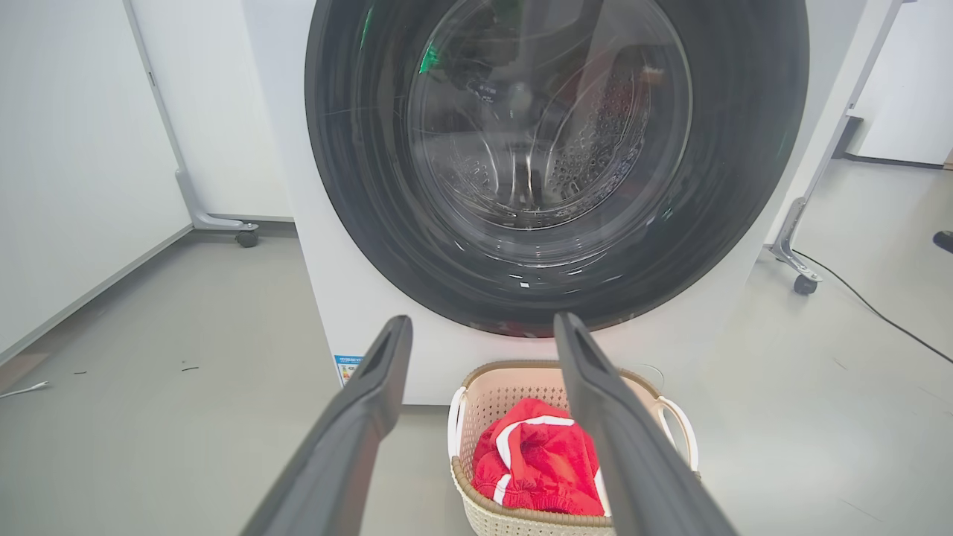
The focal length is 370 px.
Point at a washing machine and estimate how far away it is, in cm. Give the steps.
Pixel: (534, 144)
Opposite edges: (291, 202), (779, 202)
Apparent size = 779 - 291 = 488 px
True size: about 55.6 cm
Distance from the camera = focal length * true size / apparent size = 370 * 55.6 / 488 = 42.2 cm
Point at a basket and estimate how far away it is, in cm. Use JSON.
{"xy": [501, 382], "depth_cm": 53.3}
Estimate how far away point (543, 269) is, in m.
0.44
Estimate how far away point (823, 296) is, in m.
0.96
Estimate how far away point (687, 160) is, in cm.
38.3
